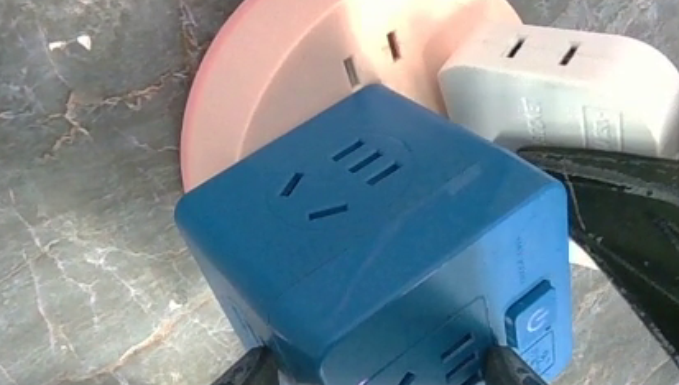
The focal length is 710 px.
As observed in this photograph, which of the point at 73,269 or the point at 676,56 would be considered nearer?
the point at 73,269

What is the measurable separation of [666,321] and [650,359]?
286 millimetres

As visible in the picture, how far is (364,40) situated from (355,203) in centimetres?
4.6

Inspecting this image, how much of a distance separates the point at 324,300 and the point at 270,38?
0.223 ft

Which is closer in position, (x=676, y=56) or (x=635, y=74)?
(x=635, y=74)

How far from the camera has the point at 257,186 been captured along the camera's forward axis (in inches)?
5.85

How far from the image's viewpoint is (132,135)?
0.580 ft

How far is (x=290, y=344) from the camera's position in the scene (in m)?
0.118

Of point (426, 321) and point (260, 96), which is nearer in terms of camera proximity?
point (426, 321)

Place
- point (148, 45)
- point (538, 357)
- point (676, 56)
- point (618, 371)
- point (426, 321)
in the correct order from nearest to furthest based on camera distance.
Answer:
point (426, 321) → point (538, 357) → point (148, 45) → point (676, 56) → point (618, 371)

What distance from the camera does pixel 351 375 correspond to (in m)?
0.119

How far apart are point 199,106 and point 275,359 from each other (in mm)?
69

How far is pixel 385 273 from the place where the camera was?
0.400 feet

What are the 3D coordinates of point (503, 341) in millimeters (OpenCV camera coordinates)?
(34, 30, 142)

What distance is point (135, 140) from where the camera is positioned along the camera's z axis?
0.178 meters

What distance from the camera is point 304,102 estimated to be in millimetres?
163

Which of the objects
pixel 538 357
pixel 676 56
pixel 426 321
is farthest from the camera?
pixel 676 56

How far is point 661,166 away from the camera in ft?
0.467

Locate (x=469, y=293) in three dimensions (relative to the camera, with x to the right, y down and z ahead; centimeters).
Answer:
(2.4, 1.9, 12.8)

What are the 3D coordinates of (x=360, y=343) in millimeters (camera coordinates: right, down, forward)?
(4, 25, 117)

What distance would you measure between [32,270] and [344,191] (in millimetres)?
84

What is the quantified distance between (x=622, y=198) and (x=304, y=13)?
0.080 meters

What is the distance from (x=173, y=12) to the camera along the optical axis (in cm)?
17.2
